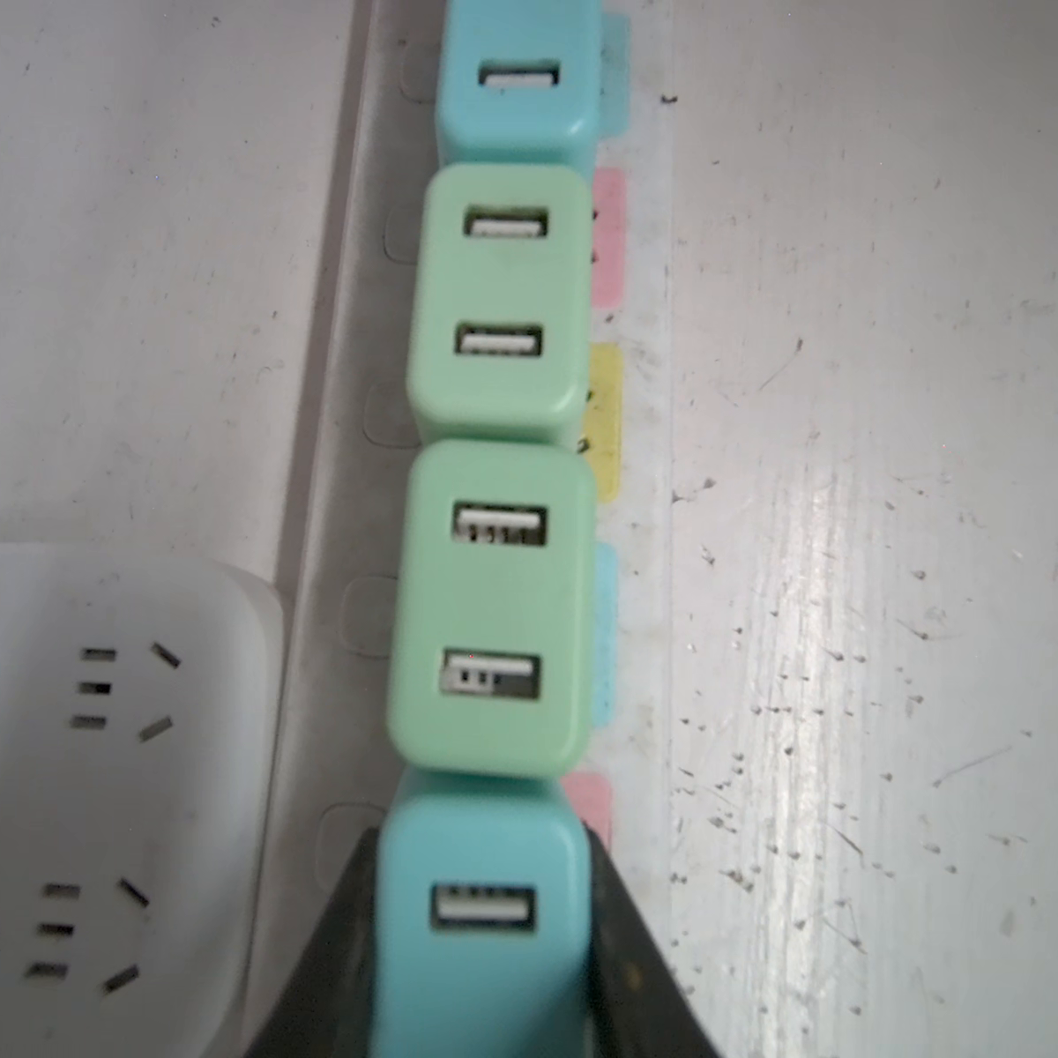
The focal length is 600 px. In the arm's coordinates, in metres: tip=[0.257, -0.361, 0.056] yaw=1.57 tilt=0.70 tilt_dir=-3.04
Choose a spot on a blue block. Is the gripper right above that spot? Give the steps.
Blue block: pixel (477, 957)
Spot straight below the gripper: (472, 860)
Gap right in the picture ≈ 0.003 m
Gap up in the picture ≈ -0.002 m
Picture right, in the arm's axes = (cos(yaw), sin(yaw)) = (cos(1.57), sin(1.57)) = (0.001, 1.000)
Picture up, in the arm's axes = (-sin(yaw), cos(yaw)) = (-1.000, 0.001)
Move = gap right × picture right + gap up × picture up = 0.003 × (0.001, 1.000) + (-0.002) × (-1.000, 0.001) = (0.002, 0.003) m
New position = tip + move = (0.257, -0.361) + (0.002, 0.003) = (0.259, -0.358) m
Length of the move = √(0.002² + 0.003²) = 0.004 m
Lined up (within 0.02 m)? 0.004 < 0.02, so yes
